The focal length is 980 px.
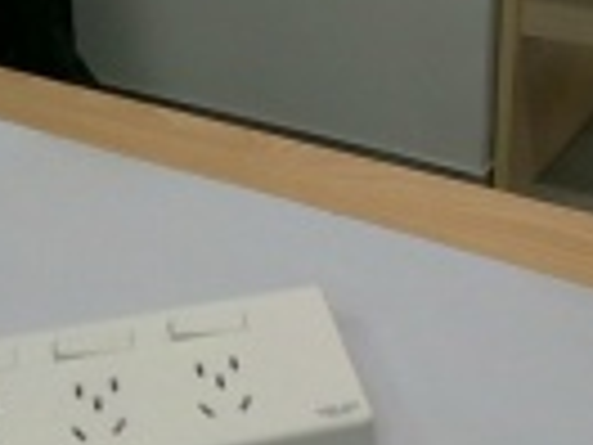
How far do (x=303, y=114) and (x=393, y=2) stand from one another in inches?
11.57

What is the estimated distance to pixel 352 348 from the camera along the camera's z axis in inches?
15.85

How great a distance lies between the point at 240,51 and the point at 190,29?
11.1 cm

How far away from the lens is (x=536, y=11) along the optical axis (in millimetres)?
1500

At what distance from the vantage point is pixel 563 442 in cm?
34.5

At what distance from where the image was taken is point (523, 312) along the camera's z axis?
0.416 m

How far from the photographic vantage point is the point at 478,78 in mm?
1585

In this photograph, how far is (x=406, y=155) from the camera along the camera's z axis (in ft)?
5.674

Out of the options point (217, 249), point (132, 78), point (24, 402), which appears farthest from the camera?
point (132, 78)

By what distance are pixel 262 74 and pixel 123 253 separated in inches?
53.77

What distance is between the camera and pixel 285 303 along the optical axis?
390mm

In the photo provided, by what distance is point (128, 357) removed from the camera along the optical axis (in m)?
0.366

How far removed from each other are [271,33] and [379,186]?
4.069 feet

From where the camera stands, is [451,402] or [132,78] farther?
[132,78]

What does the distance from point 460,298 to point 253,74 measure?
144.1 cm

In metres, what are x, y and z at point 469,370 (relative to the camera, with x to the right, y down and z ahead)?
(0.069, 0.059, 0.384)

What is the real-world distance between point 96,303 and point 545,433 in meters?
0.208

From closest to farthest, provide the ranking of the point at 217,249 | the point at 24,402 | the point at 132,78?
the point at 24,402
the point at 217,249
the point at 132,78

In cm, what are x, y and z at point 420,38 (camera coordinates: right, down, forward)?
(20.3, -29.6, 160.7)

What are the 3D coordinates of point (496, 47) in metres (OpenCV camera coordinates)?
(0.316, -0.273, 1.546)

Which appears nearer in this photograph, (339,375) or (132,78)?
(339,375)

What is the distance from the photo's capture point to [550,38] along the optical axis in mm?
1509
